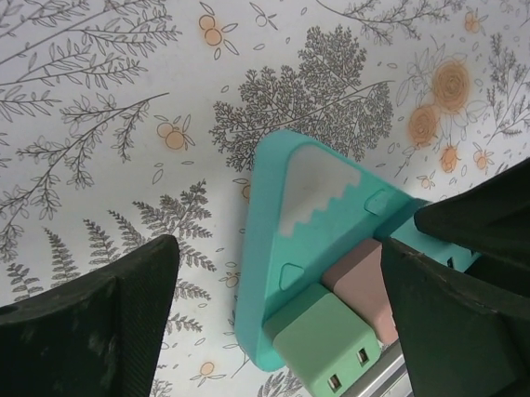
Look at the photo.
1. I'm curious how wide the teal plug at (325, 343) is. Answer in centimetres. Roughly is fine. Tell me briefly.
The physical width of the teal plug at (325, 343) comes out to 4 cm.
